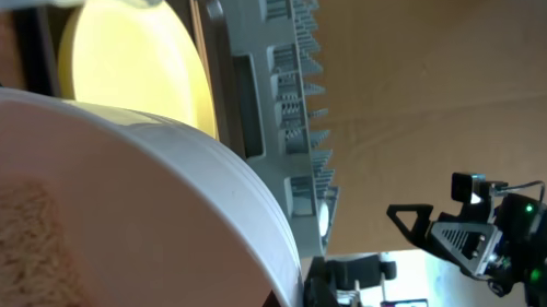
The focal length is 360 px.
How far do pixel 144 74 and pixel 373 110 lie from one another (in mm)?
802

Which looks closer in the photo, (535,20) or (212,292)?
(212,292)

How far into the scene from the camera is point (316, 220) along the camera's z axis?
521 millimetres

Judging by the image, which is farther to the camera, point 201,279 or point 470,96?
point 470,96

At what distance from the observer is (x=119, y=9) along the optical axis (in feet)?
0.877

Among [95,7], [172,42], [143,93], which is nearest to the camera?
[95,7]

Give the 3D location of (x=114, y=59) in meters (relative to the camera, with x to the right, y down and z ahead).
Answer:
(-0.113, -0.067, 0.264)

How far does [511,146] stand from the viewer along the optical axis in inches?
37.00

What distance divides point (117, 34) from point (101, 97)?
0.181 ft

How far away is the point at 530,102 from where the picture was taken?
36.12 inches

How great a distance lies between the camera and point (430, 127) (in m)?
0.975

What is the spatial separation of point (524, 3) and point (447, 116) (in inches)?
13.35

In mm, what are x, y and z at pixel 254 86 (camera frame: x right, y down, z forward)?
(-26, -94, 513)

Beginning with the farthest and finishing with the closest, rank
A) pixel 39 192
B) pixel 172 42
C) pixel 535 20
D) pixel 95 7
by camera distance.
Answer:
1. pixel 535 20
2. pixel 172 42
3. pixel 95 7
4. pixel 39 192

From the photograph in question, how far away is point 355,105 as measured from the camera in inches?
39.61

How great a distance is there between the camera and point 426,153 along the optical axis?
3.232ft

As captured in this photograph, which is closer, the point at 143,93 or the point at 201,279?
the point at 201,279

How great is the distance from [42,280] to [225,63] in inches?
15.51

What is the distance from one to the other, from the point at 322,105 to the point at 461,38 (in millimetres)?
411

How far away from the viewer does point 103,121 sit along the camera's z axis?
0.232ft

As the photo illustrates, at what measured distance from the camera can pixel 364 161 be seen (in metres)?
1.021

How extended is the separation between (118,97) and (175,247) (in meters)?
0.174

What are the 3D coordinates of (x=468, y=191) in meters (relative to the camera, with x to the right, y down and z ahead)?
(0.269, 0.053, 0.469)
